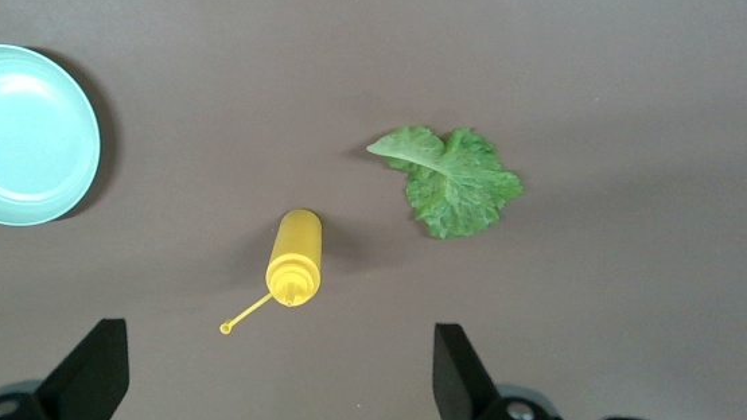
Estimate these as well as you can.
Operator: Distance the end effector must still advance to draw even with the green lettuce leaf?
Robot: approximately 38.9 cm
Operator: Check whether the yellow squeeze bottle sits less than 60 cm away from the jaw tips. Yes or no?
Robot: yes
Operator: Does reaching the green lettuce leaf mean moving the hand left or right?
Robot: right
